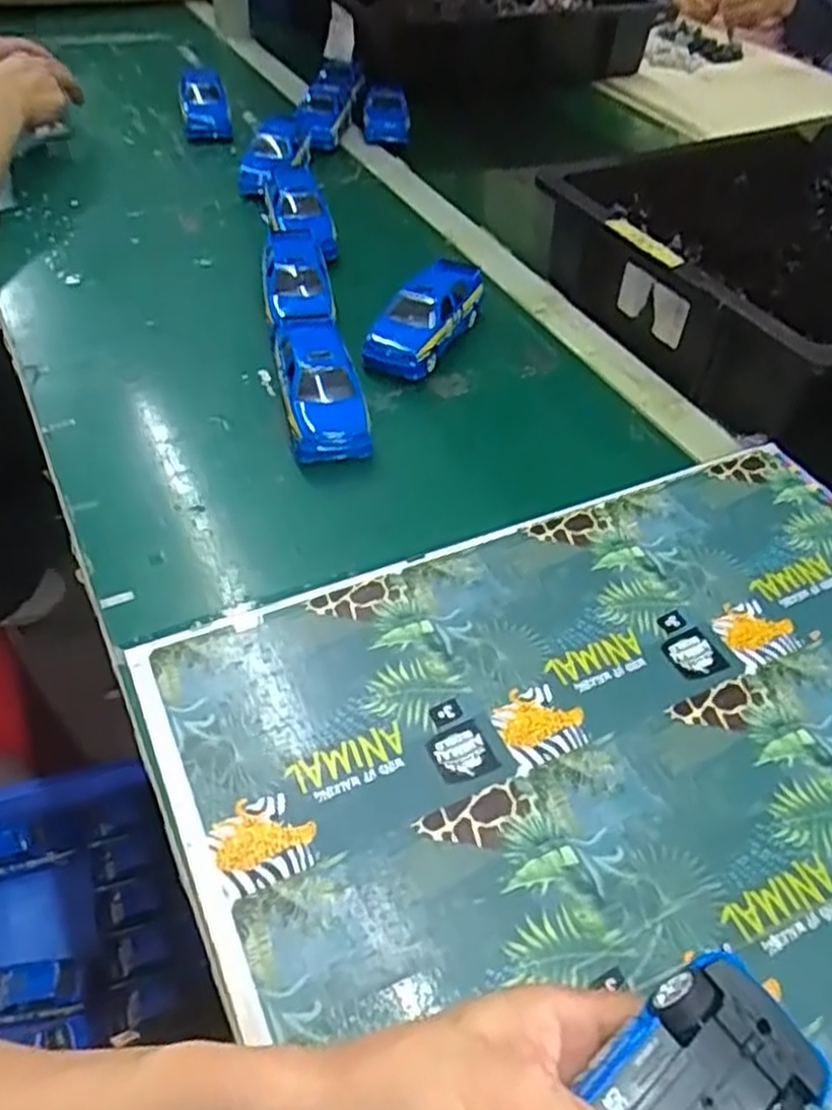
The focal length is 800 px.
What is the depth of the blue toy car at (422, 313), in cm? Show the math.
Edges: (474, 266), (377, 374)
Physical size ≈ 11.2 cm
Size in pixels = √((474 − 377)² + (374 − 266)²) = 145 px
Distance = focal length × physical size / size in pixels = 800 × 11.2 / 145 = 61.8 cm
